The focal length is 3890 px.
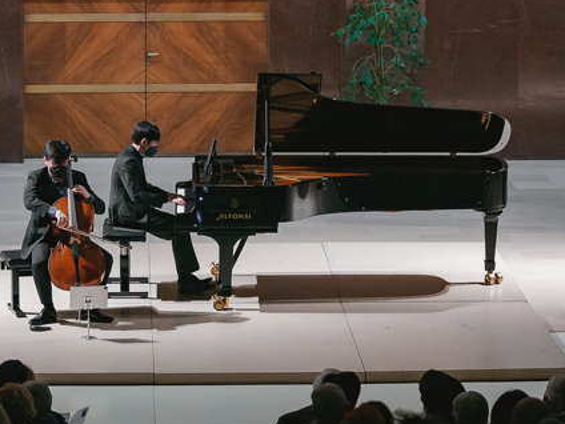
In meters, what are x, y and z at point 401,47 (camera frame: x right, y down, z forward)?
(1.04, -1.43, 33.89)

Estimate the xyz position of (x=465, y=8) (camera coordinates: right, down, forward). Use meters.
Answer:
(1.62, -1.80, 34.53)

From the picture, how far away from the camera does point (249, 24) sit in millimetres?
35345

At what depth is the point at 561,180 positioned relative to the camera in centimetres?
3284

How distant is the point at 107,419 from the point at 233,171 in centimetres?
450

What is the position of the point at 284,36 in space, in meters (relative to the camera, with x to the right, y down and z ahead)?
(0.02, -1.57, 34.76)

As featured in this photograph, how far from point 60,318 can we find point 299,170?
2379 mm

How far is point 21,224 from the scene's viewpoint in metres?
28.4

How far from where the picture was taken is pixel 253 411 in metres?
18.7

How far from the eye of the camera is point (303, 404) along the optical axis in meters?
19.1

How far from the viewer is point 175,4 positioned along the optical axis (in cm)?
3532

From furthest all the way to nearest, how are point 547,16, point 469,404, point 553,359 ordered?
point 547,16 → point 553,359 → point 469,404

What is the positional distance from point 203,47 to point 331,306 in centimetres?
1370

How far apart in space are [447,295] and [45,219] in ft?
9.98

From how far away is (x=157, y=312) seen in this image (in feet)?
71.0

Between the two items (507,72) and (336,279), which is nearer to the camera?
(336,279)

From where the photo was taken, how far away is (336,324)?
21.2m

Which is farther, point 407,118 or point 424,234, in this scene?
point 424,234

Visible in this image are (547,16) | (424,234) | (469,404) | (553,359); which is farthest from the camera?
(547,16)

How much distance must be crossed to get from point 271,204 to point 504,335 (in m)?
1.57

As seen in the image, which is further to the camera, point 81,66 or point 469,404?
point 81,66

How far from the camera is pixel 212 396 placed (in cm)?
1921

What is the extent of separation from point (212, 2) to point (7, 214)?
6.47 m
